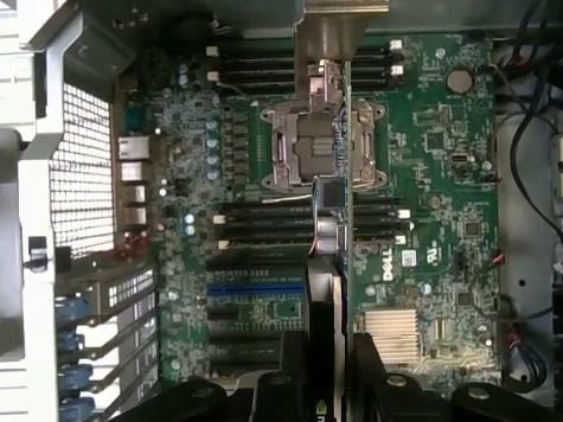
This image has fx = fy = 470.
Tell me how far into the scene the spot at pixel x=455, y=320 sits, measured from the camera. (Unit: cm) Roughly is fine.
Around 39cm

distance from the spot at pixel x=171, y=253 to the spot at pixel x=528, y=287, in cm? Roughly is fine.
Around 30cm

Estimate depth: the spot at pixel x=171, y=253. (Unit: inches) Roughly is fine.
Around 16in

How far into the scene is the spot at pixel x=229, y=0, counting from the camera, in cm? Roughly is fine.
Around 31cm

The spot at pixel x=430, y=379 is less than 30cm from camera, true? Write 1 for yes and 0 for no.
0

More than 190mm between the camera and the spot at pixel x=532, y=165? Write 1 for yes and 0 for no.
1

